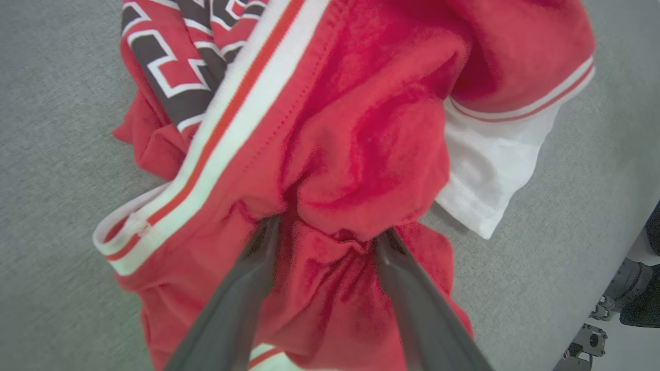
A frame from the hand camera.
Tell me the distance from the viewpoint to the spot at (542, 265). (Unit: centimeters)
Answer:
18.6
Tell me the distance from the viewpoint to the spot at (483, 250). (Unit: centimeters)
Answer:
17.4
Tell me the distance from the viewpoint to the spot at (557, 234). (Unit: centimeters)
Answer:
19.3
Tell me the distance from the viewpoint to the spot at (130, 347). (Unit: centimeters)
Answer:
12.2
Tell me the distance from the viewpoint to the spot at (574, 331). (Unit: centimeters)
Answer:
18.8
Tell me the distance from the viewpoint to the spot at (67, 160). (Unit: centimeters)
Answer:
13.2
